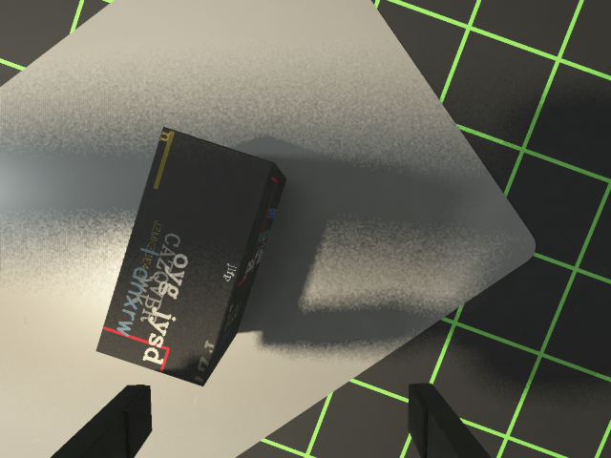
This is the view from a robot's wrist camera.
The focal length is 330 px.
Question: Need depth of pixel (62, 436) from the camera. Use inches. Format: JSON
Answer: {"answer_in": 8.7}

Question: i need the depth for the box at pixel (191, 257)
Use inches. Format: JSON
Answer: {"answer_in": 5.7}

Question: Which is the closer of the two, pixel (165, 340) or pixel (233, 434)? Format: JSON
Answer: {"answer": "pixel (165, 340)"}

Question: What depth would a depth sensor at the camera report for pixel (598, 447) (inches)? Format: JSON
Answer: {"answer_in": 8.4}

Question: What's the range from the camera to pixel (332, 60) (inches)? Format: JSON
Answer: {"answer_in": 8.1}

